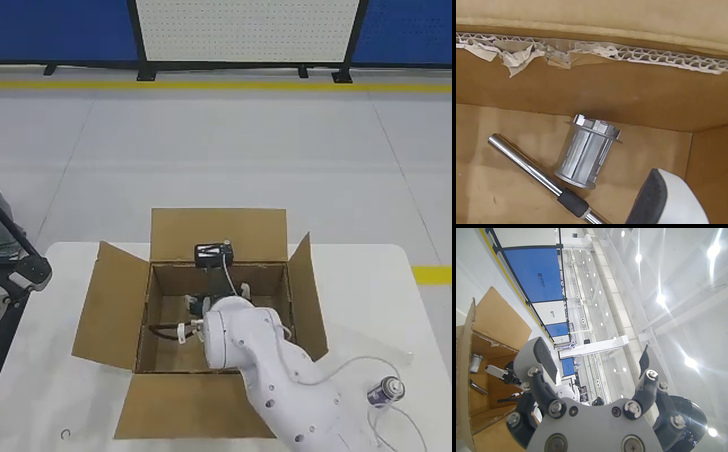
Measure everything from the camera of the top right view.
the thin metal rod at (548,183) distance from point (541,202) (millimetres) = 28
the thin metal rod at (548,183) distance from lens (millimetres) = 235
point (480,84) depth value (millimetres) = 172
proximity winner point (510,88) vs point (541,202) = point (510,88)
